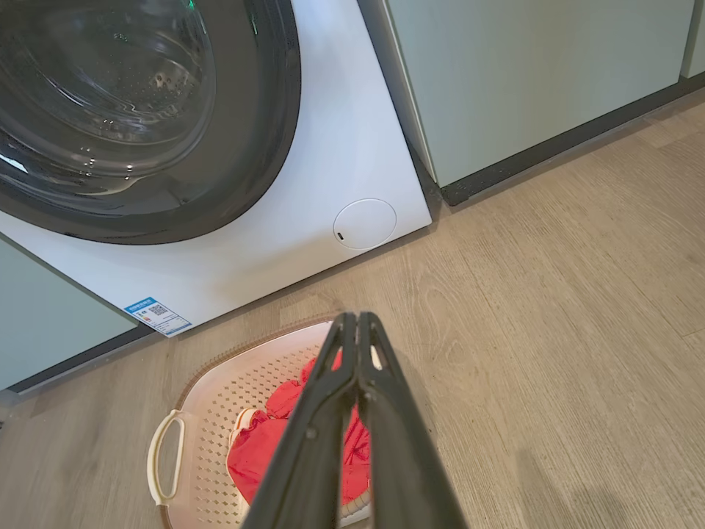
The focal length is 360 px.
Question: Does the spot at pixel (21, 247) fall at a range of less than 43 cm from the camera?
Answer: no

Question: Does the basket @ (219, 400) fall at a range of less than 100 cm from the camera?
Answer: yes

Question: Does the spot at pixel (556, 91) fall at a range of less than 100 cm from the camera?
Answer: yes

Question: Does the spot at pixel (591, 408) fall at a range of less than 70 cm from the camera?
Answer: yes

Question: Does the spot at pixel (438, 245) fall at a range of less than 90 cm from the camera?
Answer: yes

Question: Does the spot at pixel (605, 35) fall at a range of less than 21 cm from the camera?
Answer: no

